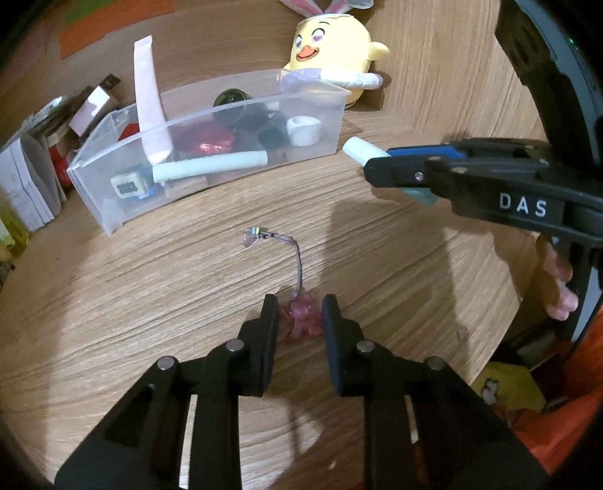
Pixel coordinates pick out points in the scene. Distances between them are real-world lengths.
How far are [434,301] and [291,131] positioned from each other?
0.183 meters

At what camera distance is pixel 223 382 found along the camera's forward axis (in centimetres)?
5.9

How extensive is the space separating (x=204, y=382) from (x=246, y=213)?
0.141m

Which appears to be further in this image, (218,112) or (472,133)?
(472,133)

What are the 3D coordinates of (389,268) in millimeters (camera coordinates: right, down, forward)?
(61, 17, 151)

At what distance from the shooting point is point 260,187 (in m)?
0.202

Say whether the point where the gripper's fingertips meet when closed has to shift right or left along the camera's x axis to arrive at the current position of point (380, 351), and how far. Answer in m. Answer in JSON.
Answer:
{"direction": "right", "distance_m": 0.029}

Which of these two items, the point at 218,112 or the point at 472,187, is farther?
the point at 218,112

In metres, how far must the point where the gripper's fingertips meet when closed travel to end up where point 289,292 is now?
0.012

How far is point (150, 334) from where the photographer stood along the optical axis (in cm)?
11.4

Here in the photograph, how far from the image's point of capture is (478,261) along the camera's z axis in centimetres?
15.5

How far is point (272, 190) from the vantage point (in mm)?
199

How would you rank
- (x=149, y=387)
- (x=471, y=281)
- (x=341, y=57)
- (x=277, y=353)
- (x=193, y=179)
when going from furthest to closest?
1. (x=341, y=57)
2. (x=193, y=179)
3. (x=471, y=281)
4. (x=277, y=353)
5. (x=149, y=387)

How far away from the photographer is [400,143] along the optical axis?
0.910ft

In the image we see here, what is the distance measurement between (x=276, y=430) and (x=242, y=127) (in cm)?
20.8

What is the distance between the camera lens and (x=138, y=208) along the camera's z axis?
0.169 metres

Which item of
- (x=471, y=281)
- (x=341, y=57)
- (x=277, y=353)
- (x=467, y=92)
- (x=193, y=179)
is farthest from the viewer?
(x=341, y=57)

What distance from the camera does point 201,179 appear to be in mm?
188

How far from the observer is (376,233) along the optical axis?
17.1 centimetres

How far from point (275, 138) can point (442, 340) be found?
0.206 metres

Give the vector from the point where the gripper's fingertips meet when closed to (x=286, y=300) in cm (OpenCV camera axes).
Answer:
(-0.9, -0.1, 0.5)

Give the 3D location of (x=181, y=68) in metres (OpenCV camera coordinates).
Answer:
(-0.202, -0.297, 0.267)

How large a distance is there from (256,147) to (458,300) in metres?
0.206

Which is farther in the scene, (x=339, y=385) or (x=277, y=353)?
(x=277, y=353)

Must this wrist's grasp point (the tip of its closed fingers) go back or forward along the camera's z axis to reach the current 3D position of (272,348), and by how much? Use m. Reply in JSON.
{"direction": "back", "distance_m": 0.046}

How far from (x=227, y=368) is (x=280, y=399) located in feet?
0.172

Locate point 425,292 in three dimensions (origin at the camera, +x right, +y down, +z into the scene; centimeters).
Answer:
(8.5, 3.3, 13.9)
